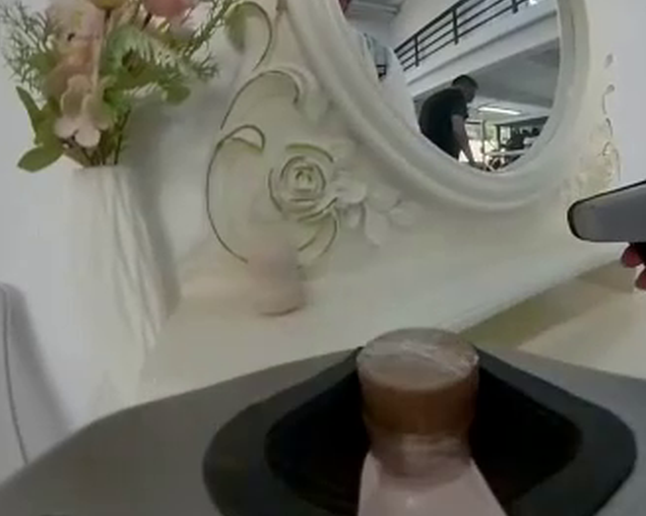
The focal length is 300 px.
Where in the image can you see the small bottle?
[420,412]

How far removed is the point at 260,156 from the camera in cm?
25.8

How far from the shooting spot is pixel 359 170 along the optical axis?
11.14 inches

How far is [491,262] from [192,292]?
338 mm

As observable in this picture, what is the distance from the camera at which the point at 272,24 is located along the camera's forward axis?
0.224 meters

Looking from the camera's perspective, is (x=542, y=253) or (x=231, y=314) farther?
(x=542, y=253)

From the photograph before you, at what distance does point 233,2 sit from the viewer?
20.8 cm

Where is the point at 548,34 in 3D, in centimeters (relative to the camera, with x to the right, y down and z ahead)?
(218.5, -226.6, 189.8)

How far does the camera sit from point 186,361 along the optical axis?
192mm

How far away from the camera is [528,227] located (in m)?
0.352

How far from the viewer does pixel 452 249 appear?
1.091 ft

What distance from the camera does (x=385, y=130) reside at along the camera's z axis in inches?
10.41

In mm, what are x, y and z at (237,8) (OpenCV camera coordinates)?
(-87, -206, 209)

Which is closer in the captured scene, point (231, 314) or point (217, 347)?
point (217, 347)

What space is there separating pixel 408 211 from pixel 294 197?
0.126 metres

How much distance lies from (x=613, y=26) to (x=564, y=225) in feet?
1.515

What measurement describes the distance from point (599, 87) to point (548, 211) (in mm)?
265

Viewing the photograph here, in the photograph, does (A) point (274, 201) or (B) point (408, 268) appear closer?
(A) point (274, 201)
